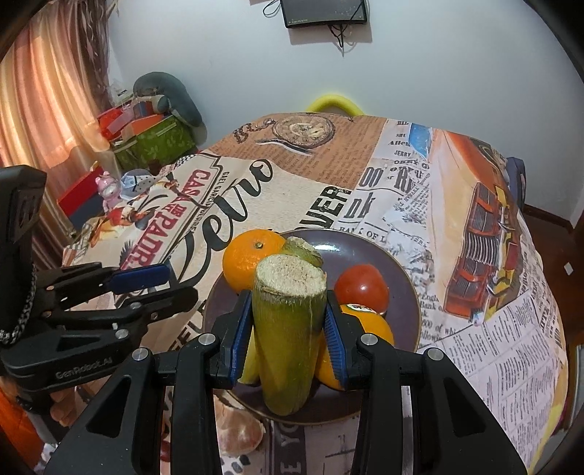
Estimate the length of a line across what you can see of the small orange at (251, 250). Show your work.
Actual size ≈ 6.0 cm
Opposite edges: (228, 283), (266, 229)
Apparent size = √((266 − 228)² + (283 − 229)²) = 66 px
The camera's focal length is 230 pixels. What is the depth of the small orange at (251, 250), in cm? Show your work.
Depth = focal length × actual size / apparent size = 230 × 6.0 / 66 = 20.9 cm
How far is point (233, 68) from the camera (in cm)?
100.8
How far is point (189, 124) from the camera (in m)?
1.287
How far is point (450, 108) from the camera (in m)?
0.777
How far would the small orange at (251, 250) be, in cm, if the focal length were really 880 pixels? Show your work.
Depth = focal length × actual size / apparent size = 880 × 6.0 / 66 = 80.0 cm
